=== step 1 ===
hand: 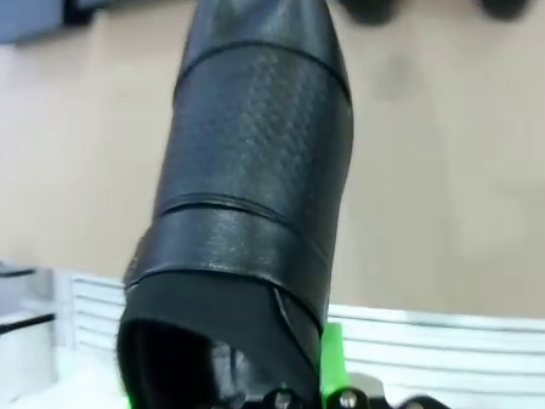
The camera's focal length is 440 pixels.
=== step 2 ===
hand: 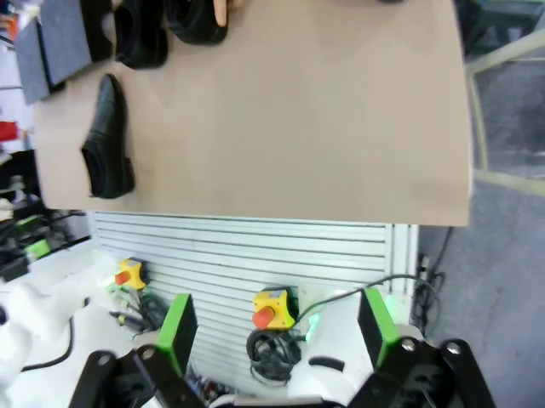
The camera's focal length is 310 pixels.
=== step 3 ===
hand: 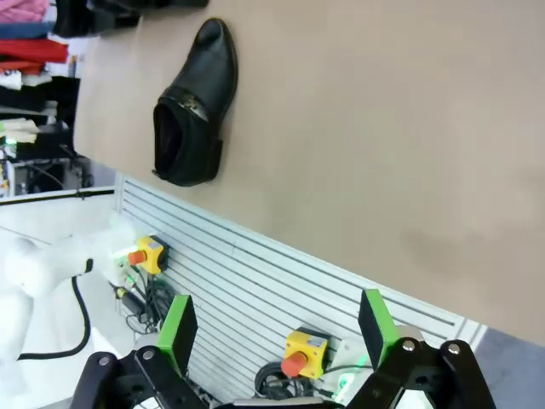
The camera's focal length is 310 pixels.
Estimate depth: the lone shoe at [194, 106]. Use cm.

about 41.1 cm

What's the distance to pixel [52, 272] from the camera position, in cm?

about 63.5 cm

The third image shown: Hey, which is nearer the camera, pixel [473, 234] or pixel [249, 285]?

pixel [473, 234]

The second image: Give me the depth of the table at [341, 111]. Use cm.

about 40.5 cm

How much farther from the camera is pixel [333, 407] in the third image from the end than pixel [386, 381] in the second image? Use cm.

2.2 cm

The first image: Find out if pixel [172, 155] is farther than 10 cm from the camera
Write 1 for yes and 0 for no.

1

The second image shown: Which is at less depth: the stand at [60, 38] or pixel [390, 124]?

pixel [390, 124]

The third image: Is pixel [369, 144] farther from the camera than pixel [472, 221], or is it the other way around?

pixel [369, 144]

